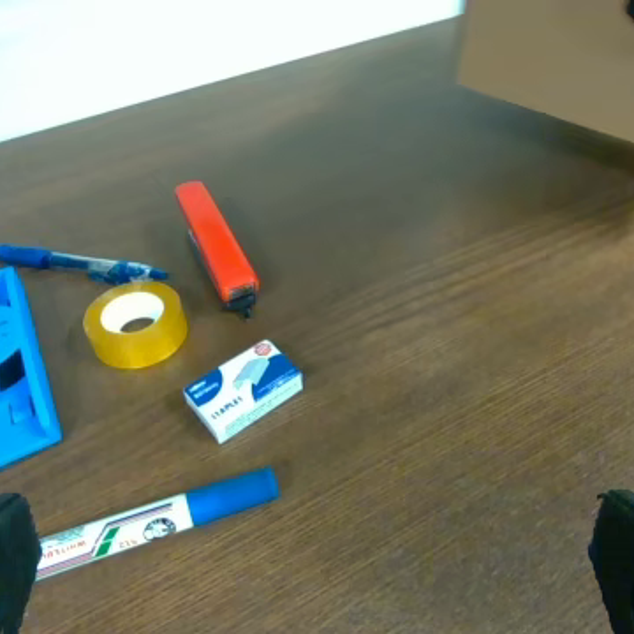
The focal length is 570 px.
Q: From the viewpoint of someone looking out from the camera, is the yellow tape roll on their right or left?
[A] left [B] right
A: A
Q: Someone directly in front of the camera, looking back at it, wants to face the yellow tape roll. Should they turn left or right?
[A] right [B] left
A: A
